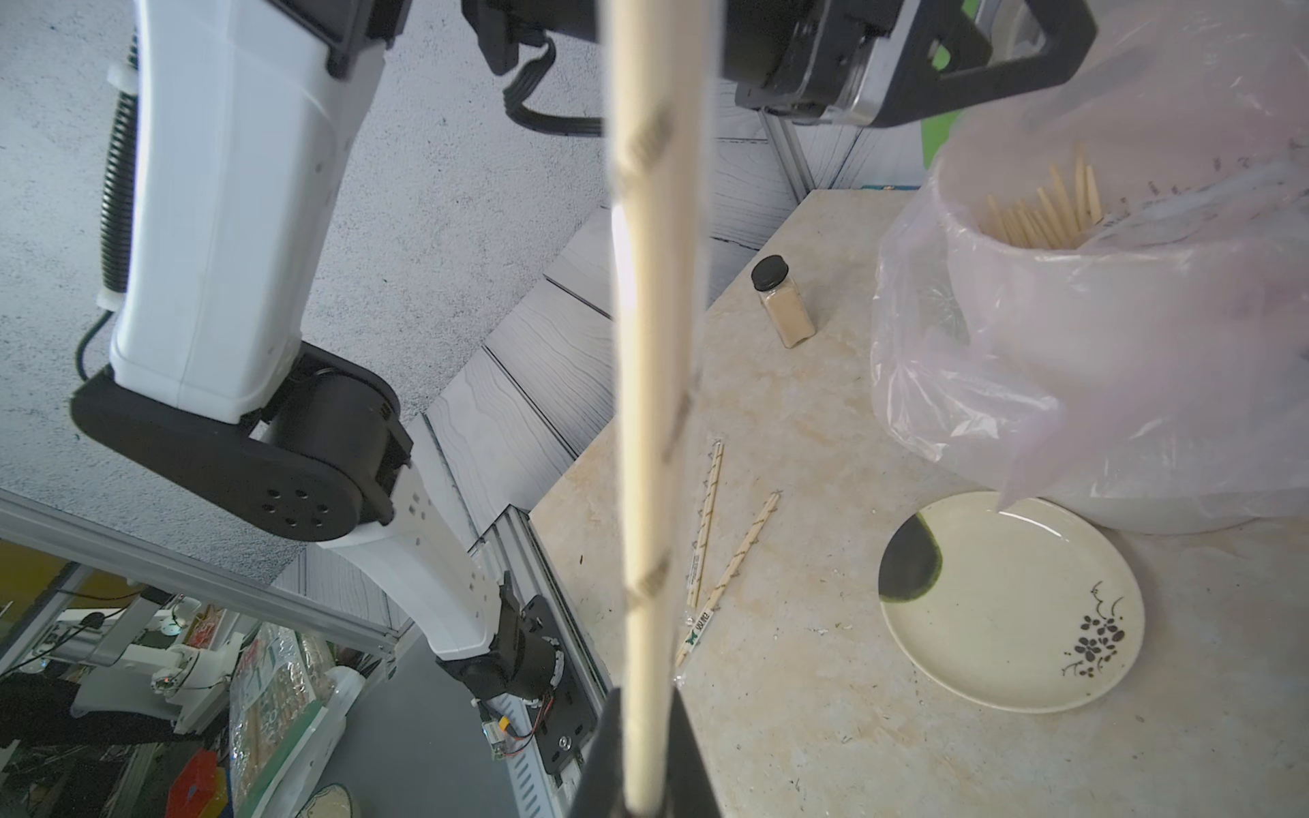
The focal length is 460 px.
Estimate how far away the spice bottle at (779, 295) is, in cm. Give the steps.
True size: about 10.7 cm
Opposite edges: (763, 259), (800, 341)
Size in the image = sqrt((800 - 763)^2 + (341 - 259)^2) = 90 px
Depth = focal length * true size / size in the image = 460 * 10.7 / 90 = 54.7 cm
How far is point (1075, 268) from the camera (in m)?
0.19
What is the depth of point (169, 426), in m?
0.21
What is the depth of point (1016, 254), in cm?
20.3
